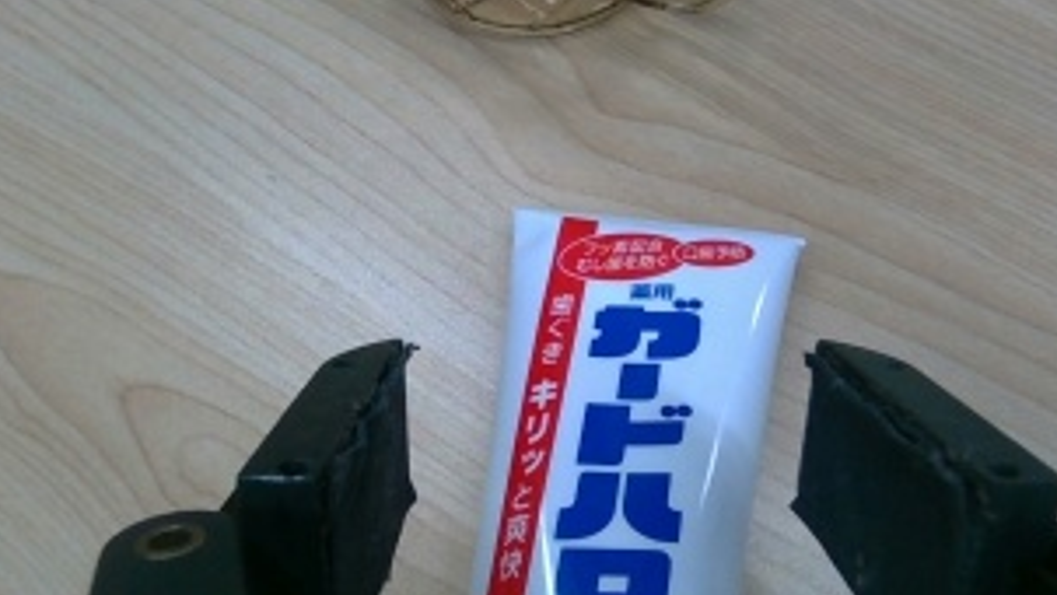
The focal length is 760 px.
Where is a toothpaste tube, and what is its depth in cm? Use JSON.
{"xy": [649, 302], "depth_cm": 14.5}
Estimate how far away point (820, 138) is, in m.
0.178
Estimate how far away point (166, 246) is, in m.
0.179
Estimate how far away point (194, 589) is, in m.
0.060
